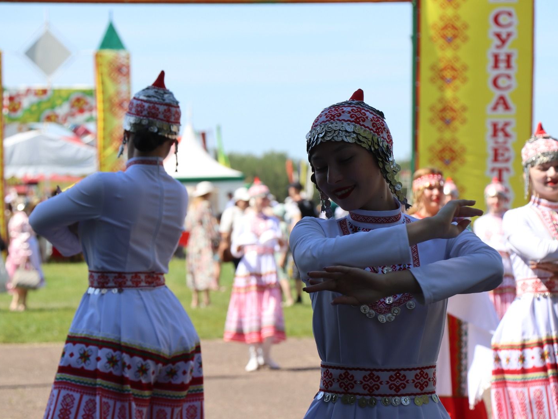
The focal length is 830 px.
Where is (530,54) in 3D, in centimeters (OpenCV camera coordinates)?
(198, -122, 648)

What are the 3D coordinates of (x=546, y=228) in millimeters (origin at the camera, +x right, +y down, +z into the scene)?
(1612, 117, 4954)

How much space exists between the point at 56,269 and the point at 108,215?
19503 millimetres

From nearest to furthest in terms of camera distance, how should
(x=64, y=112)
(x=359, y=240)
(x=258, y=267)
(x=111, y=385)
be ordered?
(x=359, y=240) < (x=111, y=385) < (x=258, y=267) < (x=64, y=112)

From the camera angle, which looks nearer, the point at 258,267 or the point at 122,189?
the point at 122,189

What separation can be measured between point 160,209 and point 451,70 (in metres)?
3.35

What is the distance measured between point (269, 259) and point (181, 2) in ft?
12.0

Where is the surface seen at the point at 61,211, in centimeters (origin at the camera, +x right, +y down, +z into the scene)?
(-100, 1, 380)

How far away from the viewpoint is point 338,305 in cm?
247

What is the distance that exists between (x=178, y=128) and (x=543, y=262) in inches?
92.3

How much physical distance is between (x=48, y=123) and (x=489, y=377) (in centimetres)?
1949

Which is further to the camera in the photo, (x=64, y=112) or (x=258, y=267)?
(x=64, y=112)

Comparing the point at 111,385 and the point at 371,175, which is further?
the point at 111,385

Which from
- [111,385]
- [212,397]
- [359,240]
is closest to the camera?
[359,240]

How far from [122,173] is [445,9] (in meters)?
3.55

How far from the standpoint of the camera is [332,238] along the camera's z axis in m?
2.29

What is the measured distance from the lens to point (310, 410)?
258 cm

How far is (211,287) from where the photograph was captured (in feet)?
47.4

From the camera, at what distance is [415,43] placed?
259 inches

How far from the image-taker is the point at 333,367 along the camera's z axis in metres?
2.53

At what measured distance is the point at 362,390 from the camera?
8.11ft

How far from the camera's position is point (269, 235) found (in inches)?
383

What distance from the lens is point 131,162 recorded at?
4.08 meters
